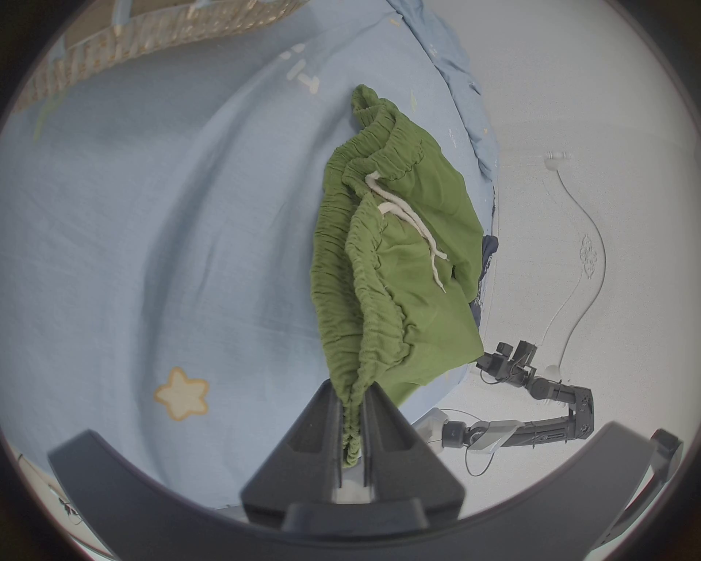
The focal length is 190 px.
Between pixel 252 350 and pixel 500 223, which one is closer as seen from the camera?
pixel 252 350

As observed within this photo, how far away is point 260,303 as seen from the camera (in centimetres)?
11.2

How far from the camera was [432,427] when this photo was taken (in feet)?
1.401

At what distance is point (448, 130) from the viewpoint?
33.7 cm

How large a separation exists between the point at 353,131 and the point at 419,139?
0.067 meters

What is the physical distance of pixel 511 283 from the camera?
2.565 feet

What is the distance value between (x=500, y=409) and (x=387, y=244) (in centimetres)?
104.8

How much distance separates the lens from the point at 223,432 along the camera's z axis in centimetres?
9.3

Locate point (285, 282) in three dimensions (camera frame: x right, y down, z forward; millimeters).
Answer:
(-44, 1, 123)

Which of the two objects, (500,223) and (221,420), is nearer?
(221,420)

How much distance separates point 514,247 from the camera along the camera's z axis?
804 millimetres

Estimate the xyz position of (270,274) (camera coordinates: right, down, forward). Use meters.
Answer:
(-0.051, -0.004, 0.115)

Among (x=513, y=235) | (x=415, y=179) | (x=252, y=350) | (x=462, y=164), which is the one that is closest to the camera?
(x=252, y=350)

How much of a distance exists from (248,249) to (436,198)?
0.505 ft

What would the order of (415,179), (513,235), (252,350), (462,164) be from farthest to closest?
(513,235), (462,164), (415,179), (252,350)

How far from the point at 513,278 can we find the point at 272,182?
1108 mm

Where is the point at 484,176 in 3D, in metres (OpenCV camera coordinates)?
(0.624, -0.486, 0.699)

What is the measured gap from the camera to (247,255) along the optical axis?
10.3 centimetres

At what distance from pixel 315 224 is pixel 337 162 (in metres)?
0.052

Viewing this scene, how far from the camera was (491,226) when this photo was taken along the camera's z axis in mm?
862

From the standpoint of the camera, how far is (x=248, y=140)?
0.290ft

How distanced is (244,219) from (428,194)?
14.0 cm

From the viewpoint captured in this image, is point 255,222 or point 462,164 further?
point 462,164
